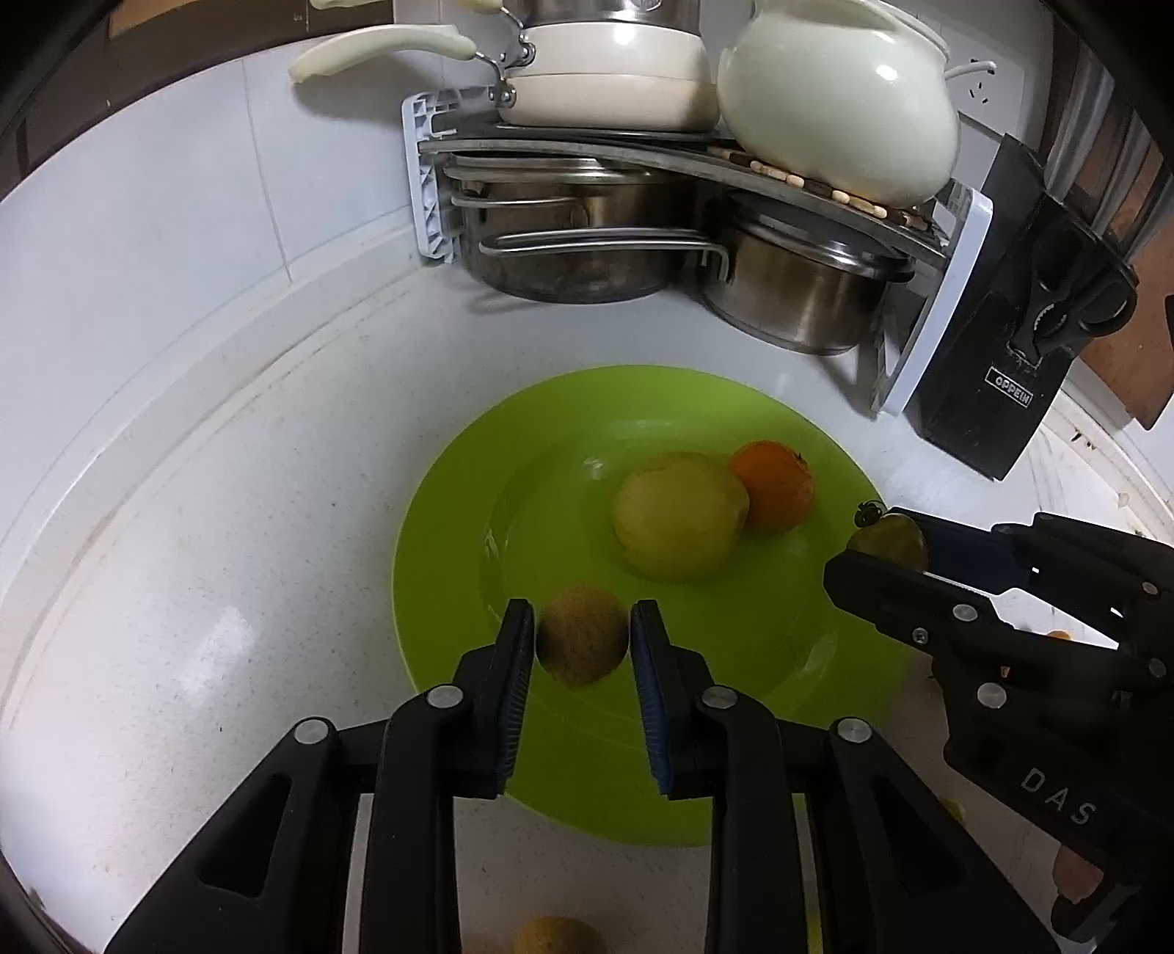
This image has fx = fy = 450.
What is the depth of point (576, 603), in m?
0.111
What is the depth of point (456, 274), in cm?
35.4
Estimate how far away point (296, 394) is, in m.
0.255
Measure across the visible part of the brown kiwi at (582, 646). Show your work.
True size ≈ 2.7 cm
Endpoints: (582, 584), (582, 687)
Apparent size = 687 - 584 = 103 px
